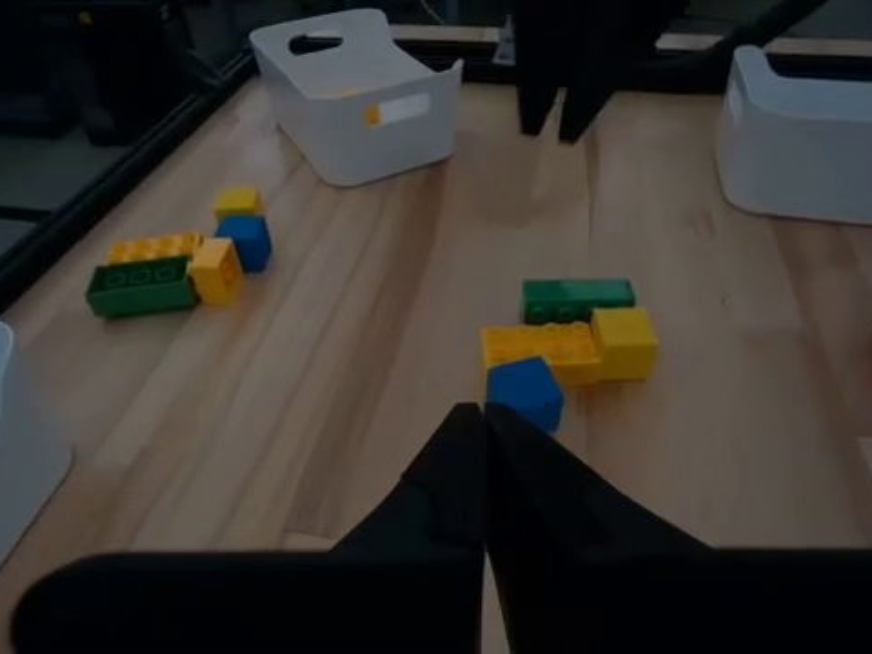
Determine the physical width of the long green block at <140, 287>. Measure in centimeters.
Around 3.7 centimeters, I'd say.
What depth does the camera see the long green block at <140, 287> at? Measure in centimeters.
37.4 centimeters from the camera.
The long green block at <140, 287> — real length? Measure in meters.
About 0.066 meters, I think.
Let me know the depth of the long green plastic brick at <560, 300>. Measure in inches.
The long green plastic brick at <560, 300> sits about 13.4 inches away.
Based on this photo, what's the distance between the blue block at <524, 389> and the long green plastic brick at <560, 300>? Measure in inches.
I get 2.8 inches.
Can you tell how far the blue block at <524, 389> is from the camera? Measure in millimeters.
Depth: 296 millimeters.
